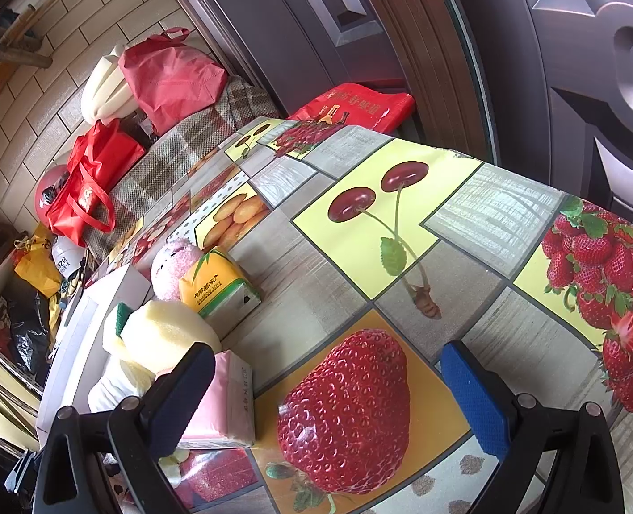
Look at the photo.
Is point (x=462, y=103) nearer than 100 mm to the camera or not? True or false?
false
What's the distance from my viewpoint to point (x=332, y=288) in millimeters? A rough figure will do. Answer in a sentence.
The depth is 165 mm.
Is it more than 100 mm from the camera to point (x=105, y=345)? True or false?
true
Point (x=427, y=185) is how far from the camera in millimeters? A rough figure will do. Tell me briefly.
176 mm or so.
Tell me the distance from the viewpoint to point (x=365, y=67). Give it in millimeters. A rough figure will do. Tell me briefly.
Roughly 562 mm.
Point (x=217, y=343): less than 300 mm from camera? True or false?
true
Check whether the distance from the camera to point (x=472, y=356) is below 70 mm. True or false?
false
